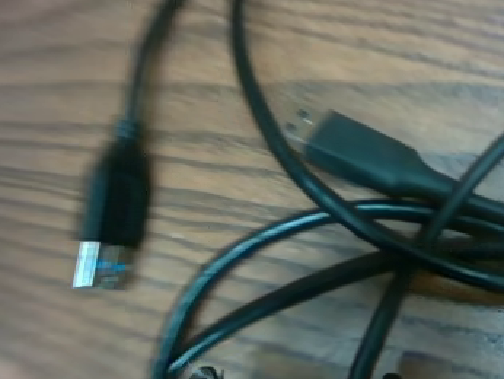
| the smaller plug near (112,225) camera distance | 13.5 cm |
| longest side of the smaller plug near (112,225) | 5.0 cm |
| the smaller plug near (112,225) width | 1.7 cm |
